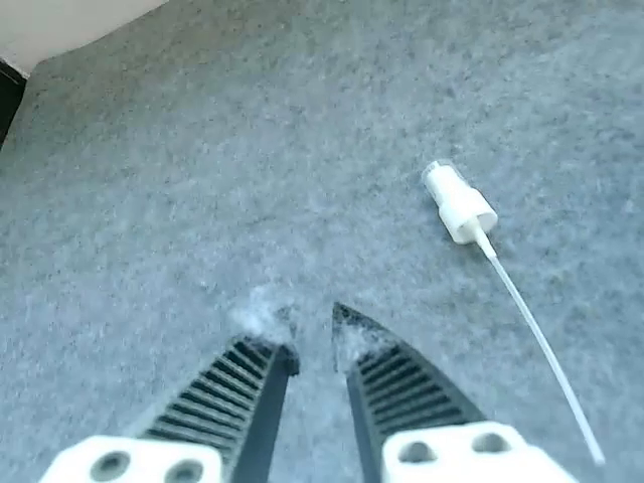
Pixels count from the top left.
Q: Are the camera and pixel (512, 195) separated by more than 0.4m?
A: No
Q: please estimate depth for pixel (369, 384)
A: About 0.097m
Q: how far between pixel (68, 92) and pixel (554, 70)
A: About 0.446m
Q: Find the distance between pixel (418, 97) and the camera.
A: About 0.261m
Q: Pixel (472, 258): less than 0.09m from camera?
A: No
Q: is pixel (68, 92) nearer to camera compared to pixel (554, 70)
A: No
